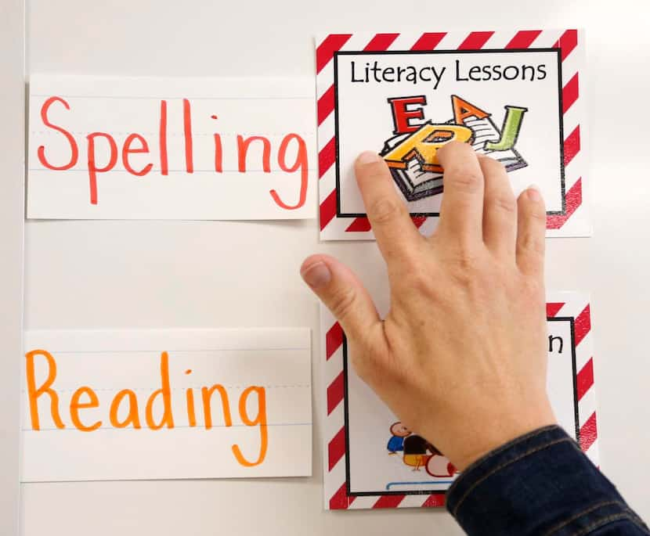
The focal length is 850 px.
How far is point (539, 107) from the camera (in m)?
0.459
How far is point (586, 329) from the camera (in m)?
0.454
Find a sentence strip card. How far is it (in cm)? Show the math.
Position in the image: (165, 404)
Endpoints: (24, 406), (311, 399)
Apparent size = √((311 - 24)² + (406 - 399)²) = 287 px
True size ≈ 14.9 cm
Distance = focal length × true size / apparent size = 850 × 14.9 / 287 = 44.1 cm
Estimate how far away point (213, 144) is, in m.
0.452
